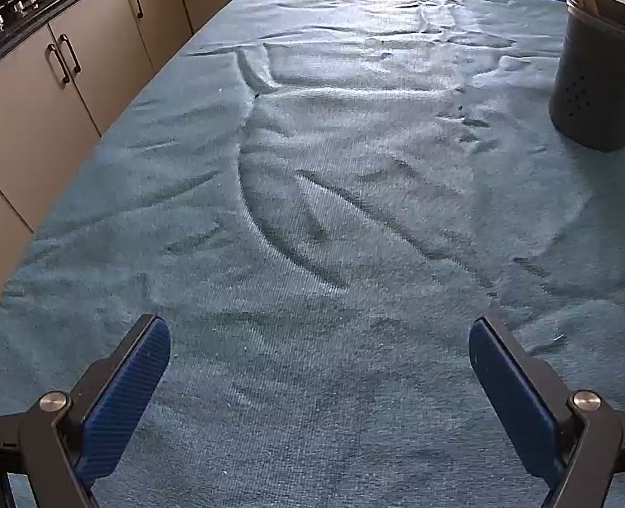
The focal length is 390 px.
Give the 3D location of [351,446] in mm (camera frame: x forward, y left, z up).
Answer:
(146, -15, -79)

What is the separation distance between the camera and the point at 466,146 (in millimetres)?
244

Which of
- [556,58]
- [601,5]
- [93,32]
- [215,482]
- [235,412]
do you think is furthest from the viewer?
[93,32]

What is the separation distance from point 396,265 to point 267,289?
0.07 m

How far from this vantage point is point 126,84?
1116 mm

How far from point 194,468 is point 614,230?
25.9 cm

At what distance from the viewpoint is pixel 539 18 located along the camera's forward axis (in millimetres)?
377

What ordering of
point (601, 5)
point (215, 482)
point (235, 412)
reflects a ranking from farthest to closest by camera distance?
point (601, 5) > point (235, 412) > point (215, 482)

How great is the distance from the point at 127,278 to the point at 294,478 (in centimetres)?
14.3

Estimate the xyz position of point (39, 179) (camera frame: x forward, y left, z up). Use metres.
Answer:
(0.821, 0.711, 0.172)

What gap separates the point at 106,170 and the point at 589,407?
0.32 meters

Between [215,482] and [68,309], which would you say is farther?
[68,309]

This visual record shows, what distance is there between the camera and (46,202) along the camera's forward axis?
857 mm

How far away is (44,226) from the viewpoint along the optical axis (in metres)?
0.24

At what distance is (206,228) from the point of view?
22.7cm

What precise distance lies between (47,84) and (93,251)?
0.90 metres

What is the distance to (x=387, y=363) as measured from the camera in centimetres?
16.7

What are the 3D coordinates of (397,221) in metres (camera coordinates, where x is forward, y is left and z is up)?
(0.214, -0.047, 0.017)

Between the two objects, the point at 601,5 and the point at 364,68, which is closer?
the point at 601,5

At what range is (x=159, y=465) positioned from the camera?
0.14 m

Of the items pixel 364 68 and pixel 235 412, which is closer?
pixel 235 412

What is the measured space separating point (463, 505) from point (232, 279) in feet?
0.51

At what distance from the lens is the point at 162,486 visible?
139 mm
